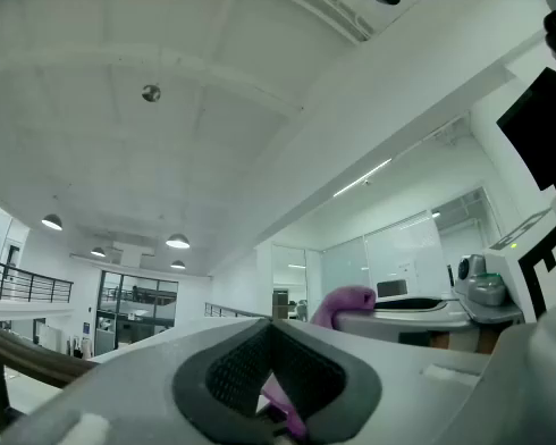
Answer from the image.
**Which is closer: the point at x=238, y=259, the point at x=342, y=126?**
the point at x=342, y=126

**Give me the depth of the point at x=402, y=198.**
approx. 8.3ft

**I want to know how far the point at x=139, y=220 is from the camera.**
approx. 14.4ft

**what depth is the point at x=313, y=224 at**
approx. 13.8ft

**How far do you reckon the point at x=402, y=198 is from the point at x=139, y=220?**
approx. 21.8ft

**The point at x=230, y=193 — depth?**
approx. 12.7ft

